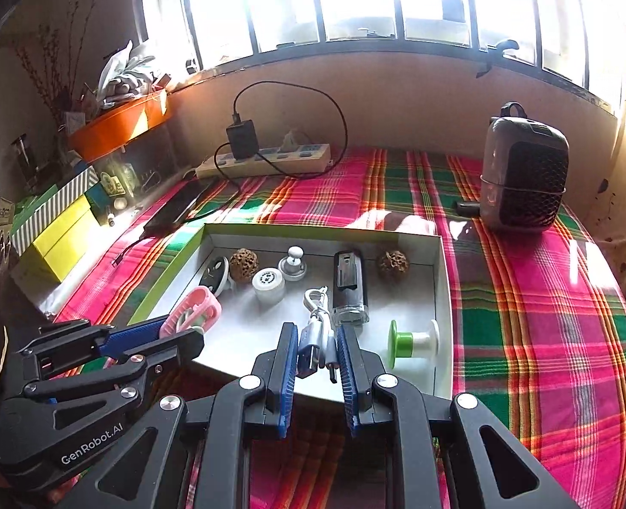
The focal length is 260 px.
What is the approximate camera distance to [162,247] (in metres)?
0.317

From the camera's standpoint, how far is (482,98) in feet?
1.110

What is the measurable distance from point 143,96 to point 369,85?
0.442m

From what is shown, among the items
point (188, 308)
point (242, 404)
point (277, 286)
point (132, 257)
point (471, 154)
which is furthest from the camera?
point (471, 154)

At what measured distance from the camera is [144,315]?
0.633 feet

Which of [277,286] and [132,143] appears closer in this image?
[277,286]

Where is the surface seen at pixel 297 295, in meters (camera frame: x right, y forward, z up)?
(-0.014, 0.224, -0.035)

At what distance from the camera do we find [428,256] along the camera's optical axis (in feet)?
0.725

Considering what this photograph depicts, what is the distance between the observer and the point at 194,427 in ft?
0.198

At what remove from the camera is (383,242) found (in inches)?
8.85

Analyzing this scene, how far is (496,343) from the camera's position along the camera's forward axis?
0.160 metres

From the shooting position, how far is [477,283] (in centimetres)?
20.5

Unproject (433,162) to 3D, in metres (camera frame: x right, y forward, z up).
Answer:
(0.209, 0.407, 0.162)

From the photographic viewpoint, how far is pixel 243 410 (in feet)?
0.212

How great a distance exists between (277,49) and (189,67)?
0.224 metres

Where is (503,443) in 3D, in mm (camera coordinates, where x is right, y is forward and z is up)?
(51, 42, -50)

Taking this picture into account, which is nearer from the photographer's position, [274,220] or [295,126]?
[274,220]

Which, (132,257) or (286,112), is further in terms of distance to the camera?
(286,112)

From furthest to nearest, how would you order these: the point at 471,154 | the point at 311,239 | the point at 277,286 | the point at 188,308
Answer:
1. the point at 471,154
2. the point at 311,239
3. the point at 277,286
4. the point at 188,308

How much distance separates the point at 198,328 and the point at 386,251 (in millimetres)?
156

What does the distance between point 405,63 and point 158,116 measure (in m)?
0.499

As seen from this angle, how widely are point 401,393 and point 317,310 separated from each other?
67mm

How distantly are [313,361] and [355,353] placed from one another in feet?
0.073
